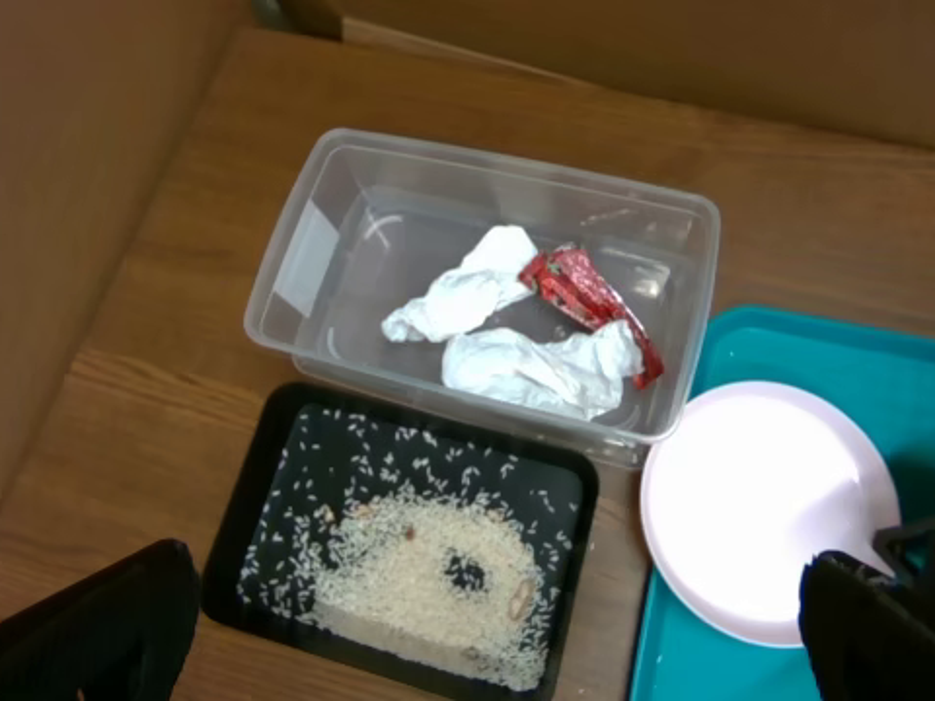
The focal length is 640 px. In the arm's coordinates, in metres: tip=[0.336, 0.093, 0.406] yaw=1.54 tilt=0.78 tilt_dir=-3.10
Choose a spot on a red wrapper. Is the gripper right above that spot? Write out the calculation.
Red wrapper: at (560, 273)
Spot straight below the gripper: (536, 564)
Error right in the picture ≈ 0.020 m
Error up in the picture ≈ 0.226 m
Picture right, in the arm's axes = (cos(yaw), sin(yaw)) = (cos(1.54), sin(1.54)) = (0.031, 1.000)
Picture up, in the arm's axes = (-sin(yaw), cos(yaw)) = (-1.000, 0.031)
Move = error right * picture right + error up * picture up = 0.020 * (0.031, 1.000) + 0.226 * (-1.000, 0.031) = (-0.225, 0.027) m
New position = tip + move = (0.336, 0.093) + (-0.225, 0.027) = (0.111, 0.120) m
Length of the move = sqrt((-0.225)^2 + 0.027^2) = 0.227 m
Lined up (within 0.02 m)? 0.227 >= 0.02, so no
